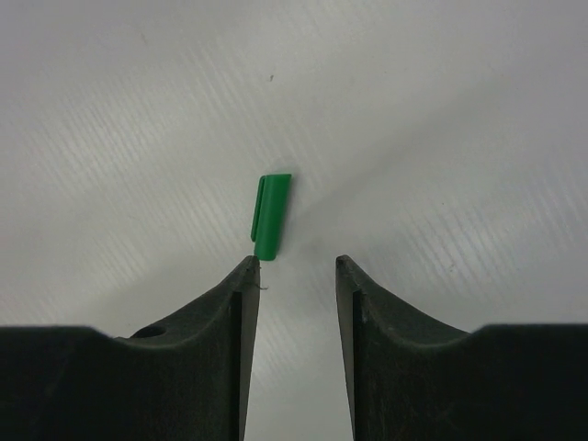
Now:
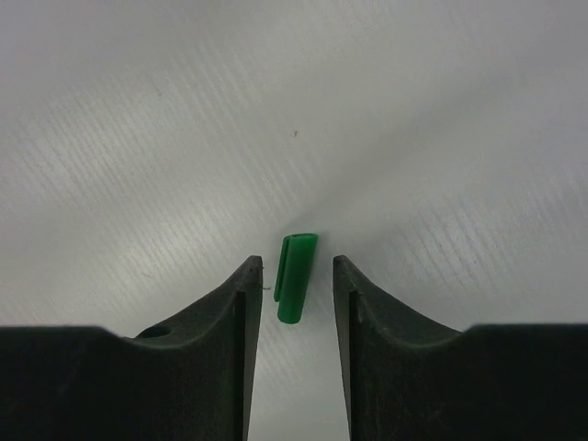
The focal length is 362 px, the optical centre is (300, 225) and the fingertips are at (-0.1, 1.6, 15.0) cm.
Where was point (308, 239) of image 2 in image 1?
[284, 177]
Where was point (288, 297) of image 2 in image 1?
[265, 237]
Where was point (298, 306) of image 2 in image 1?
[274, 243]
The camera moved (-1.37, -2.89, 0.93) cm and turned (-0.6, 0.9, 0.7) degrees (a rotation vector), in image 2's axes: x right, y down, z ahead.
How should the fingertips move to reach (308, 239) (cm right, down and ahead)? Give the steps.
Match in image 1: (284, 177)
Lens distortion: small
Corrected for the turn = (284, 177) rotated by (0.6, -0.9, -0.7) degrees = (278, 173)
Shift in y = 173 − 239 = -66 px
Pixels from centre = 173 − 225 = -52 px
Depth = (focal length × move down − pixels from centre × move ahead) / shift = (362 × (-2.89) − (-52) × 0.93) / (-66) = (-1046.18 − (-48.36)) / (-66) = -997.82 / (-66) = 15.1 cm
Right of the camera = (x − centre x) × depth / focal length = (308 − 300) × 15.1 / 362 = 0.3 cm
Down from the camera = (y − centre y) × depth / focal length = (239 − 225) × 15.1 / 362 = 0.6 cm
From the fingertips = (right, down, depth) − fingertips = (0.3, 0.6, 15.1) − (-0.1, 1.6, 15.0) = (0.4, -1.0, 0.1) cm
Between the fingers? maybe
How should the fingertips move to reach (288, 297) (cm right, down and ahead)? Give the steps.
Match in image 1: (265, 237)
Lens distortion: small
Corrected for the turn = (265, 237) rotated by (0.6, -0.9, -0.7) degrees = (259, 234)
Shift in y = 234 − 297 = -63 px
Pixels from centre = 234 − 225 = 9 px
Depth = (focal length × move down − pixels from centre × move ahead) / shift = (362 × (-2.89) − 9 × 0.93) / (-63) = (-1046.18 − 8.37) / (-63) = -1054.55 / (-63) = 16.7 cm
Right of the camera = (x − centre x) × depth / focal length = (288 − 300) × 16.7 / 362 = -0.6 cm
Down from the camera = (y − centre y) × depth / focal length = (297 − 225) × 16.7 / 362 = 3.3 cm
From the fingertips = (right, down, depth) − fingertips = (-0.6, 3.3, 16.7) − (-0.1, 1.6, 15.0) = (-0.5, 1.7, 1.7) cm
Between the fingers? no
